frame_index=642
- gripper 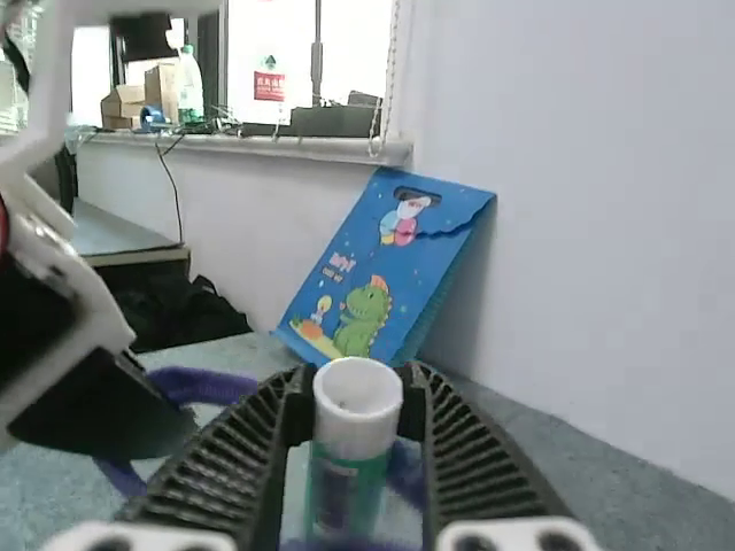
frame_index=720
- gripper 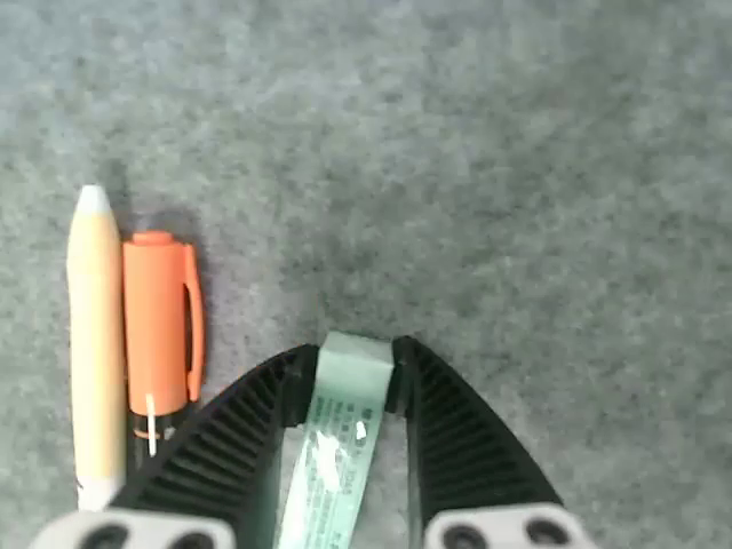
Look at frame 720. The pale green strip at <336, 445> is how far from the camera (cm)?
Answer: 11.5 cm
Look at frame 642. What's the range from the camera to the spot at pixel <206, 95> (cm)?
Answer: 131.6 cm
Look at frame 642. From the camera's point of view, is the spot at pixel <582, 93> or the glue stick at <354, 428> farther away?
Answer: The spot at pixel <582, 93>
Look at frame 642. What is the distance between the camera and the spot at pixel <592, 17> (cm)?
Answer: 46.4 cm
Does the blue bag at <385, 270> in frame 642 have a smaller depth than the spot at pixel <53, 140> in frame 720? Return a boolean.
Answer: False
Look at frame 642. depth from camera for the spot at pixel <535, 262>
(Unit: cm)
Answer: 52.5 cm
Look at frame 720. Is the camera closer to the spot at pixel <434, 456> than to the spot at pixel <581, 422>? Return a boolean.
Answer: True
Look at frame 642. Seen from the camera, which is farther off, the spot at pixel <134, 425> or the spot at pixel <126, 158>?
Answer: The spot at pixel <126, 158>
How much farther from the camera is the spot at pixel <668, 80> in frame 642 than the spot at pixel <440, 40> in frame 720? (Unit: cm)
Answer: 31.2 cm
